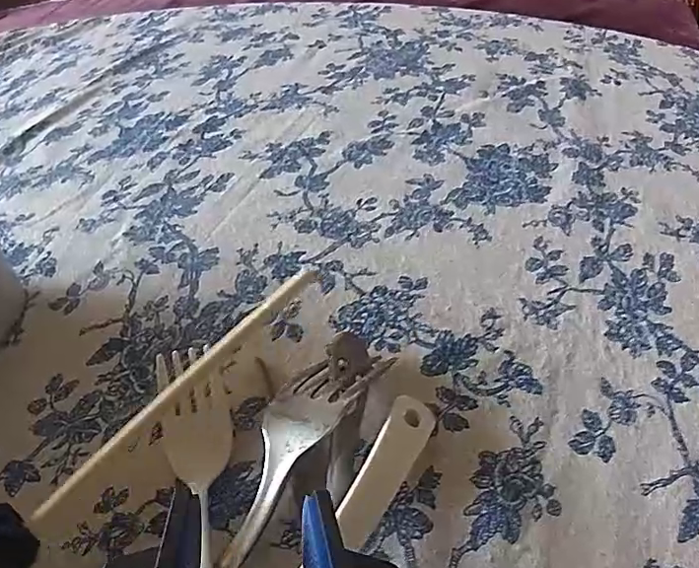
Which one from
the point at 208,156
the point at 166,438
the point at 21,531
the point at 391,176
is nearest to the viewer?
the point at 21,531

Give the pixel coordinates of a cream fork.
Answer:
(198,475)

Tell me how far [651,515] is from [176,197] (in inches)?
10.53

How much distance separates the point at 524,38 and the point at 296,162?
0.260m

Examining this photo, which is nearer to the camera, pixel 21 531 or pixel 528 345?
pixel 21 531

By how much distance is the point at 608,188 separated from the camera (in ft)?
0.979

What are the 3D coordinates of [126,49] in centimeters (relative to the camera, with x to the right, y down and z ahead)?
(-20.4, -23.2, 52.8)

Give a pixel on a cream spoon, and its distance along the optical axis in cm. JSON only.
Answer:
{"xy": [379, 475], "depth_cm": 17.3}

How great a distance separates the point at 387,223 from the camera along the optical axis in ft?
0.931

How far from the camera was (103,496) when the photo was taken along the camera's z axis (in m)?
0.184

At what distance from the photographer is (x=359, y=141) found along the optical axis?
1.122 ft

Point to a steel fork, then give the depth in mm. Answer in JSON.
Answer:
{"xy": [285, 456], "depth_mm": 177}

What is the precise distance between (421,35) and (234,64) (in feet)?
0.506

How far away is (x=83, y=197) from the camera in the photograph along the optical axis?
328mm

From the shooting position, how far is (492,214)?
0.285m

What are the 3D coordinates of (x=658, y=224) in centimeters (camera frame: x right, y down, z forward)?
(15.5, -3.3, 27.5)

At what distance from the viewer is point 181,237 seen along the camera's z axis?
28.9 cm

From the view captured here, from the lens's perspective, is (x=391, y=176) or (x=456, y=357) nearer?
(x=456, y=357)

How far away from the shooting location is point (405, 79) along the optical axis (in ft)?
1.331

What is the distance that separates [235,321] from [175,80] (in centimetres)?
28.2
